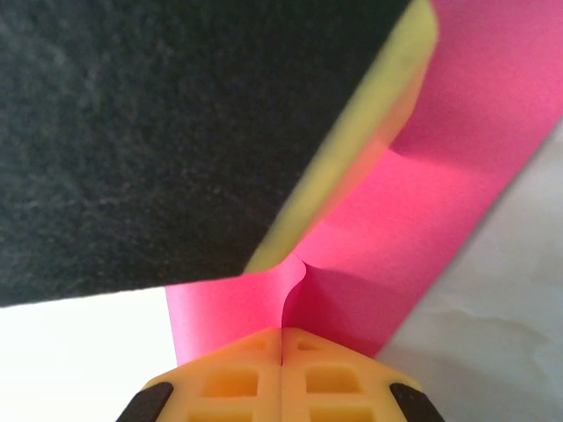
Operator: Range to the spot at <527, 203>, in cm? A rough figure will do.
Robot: 7cm
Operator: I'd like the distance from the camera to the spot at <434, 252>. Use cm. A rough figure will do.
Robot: 8cm
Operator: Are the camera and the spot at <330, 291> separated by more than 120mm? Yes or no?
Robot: No
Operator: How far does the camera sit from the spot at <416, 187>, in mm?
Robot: 78mm
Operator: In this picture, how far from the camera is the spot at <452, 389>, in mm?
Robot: 76mm
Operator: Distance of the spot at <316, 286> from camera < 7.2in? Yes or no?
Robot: Yes
